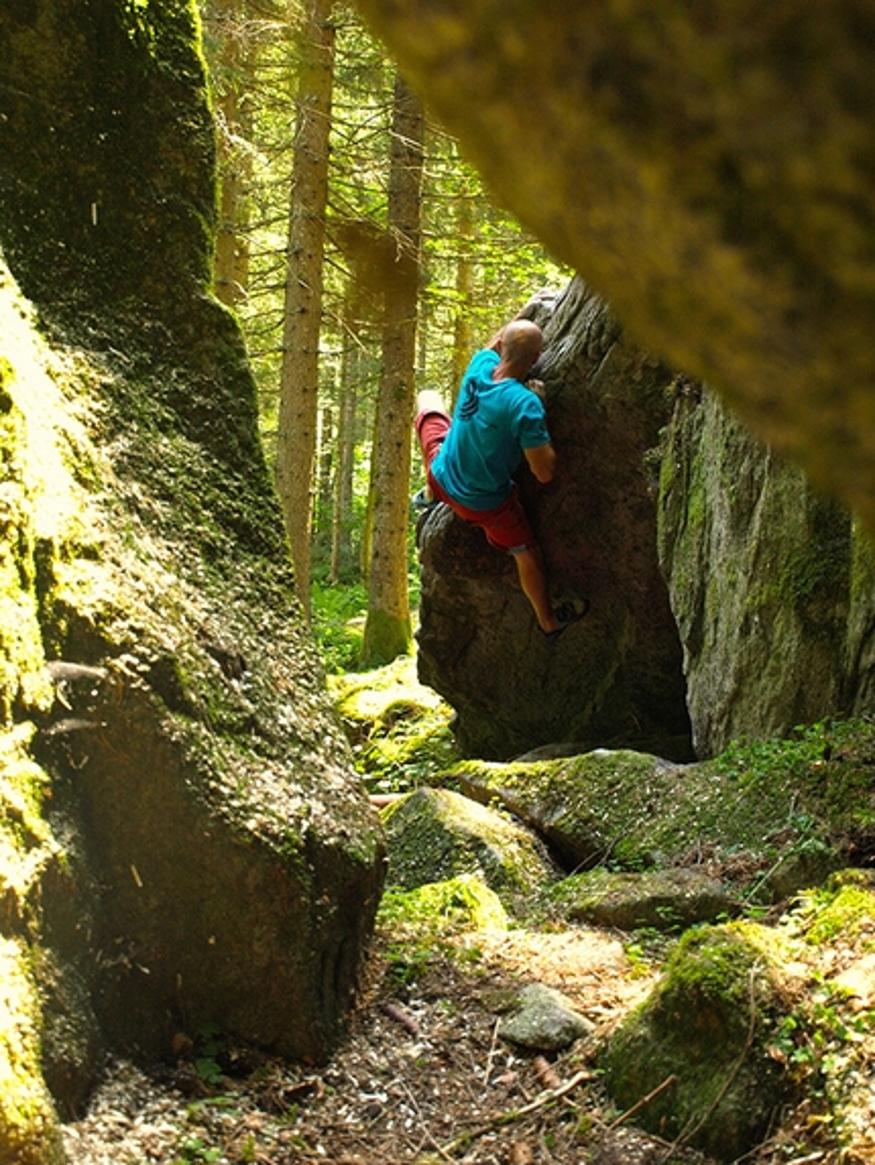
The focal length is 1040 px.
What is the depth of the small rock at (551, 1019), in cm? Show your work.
Edges: (518, 993), (587, 1036)
Actual size ≈ 29.0 cm
Size in pixels = sqrt((587 - 518)^2 + (1036 - 993)^2) = 81 px
Distance = focal length * actual size / size in pixels = 1040 * 29.0 / 81 = 372.3 cm
